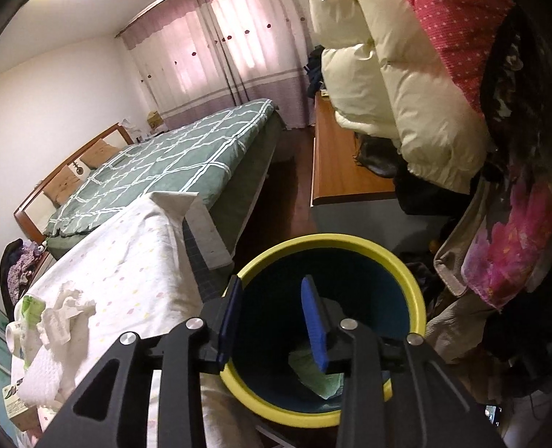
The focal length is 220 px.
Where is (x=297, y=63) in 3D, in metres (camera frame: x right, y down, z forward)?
(0.266, -1.908, 2.140)

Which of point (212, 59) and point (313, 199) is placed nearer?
point (313, 199)

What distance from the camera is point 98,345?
0.18 metres

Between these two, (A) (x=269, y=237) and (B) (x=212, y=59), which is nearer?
(A) (x=269, y=237)

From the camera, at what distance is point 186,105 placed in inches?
105.64

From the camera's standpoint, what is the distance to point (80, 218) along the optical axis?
1131 mm

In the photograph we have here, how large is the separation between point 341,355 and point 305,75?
2.82 metres

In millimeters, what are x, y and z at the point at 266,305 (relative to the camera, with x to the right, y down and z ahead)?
(-14, 120, 311)

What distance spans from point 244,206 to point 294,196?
606 mm

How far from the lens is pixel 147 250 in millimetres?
295

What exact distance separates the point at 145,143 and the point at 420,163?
291.8 cm

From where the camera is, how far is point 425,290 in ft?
1.64

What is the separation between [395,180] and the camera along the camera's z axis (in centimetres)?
34.5

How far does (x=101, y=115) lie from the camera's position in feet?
6.65

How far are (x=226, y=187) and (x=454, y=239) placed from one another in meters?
0.94

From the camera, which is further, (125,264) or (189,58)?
(189,58)

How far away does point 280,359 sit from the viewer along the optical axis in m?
0.35

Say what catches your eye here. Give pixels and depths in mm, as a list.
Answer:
- pale green wrapper (316, 378): 335 mm
- wooden desk (342, 165): 666 mm
- yellow-rimmed bin (414, 288): 198 mm
